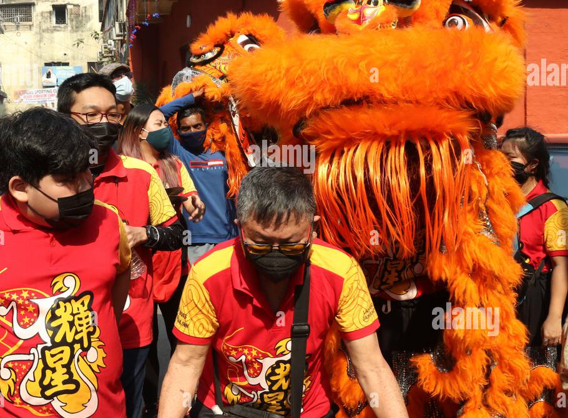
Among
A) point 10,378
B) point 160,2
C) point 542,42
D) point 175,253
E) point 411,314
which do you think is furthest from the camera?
point 160,2

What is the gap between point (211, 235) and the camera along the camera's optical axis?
4.54m

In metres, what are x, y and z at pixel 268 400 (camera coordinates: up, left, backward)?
(-0.62, 0.05, -2.33)

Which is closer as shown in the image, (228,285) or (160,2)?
(228,285)

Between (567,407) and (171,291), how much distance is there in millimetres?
1954

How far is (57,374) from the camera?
217cm

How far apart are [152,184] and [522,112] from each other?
930 centimetres

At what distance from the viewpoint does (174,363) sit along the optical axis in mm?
2281

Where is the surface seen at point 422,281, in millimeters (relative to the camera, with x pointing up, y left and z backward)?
(-264, -507, -2637)

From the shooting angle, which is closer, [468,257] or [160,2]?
[468,257]

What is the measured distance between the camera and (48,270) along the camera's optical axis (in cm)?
218

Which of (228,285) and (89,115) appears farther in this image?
(89,115)

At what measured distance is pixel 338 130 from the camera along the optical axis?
7.78 ft

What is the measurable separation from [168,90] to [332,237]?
8.84 ft

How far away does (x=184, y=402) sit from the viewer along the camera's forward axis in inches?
88.3

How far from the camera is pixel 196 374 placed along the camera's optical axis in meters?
2.30

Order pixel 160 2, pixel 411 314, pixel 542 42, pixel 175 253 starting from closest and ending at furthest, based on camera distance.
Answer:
pixel 411 314
pixel 175 253
pixel 542 42
pixel 160 2

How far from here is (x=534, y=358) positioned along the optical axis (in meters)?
3.26

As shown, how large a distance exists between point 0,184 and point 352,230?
1.14 metres

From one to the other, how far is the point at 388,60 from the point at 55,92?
20.9 meters

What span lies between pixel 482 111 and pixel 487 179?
10.5 inches

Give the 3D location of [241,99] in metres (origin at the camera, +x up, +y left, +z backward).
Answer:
(0.40, 0.15, -2.58)

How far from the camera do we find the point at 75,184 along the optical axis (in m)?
2.19
